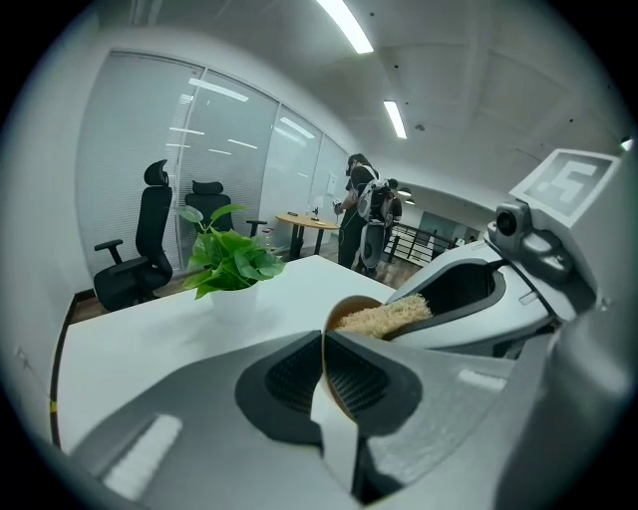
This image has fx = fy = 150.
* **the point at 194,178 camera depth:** 1182 millimetres
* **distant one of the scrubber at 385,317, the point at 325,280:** the point at 325,280
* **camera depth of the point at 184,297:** 284 millimetres
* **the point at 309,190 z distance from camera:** 2572 millimetres
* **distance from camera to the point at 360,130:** 2891 millimetres
